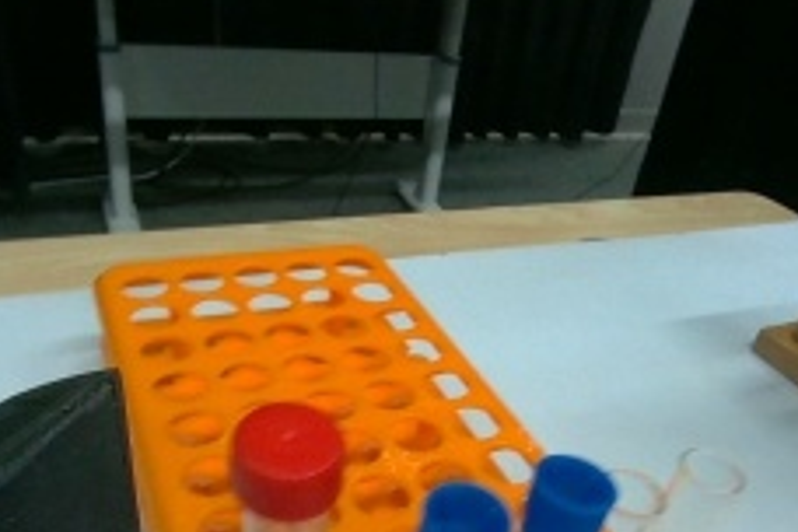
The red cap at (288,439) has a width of 1.9 cm.
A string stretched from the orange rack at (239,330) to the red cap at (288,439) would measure 16.2 cm.
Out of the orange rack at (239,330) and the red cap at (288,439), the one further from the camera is the orange rack.
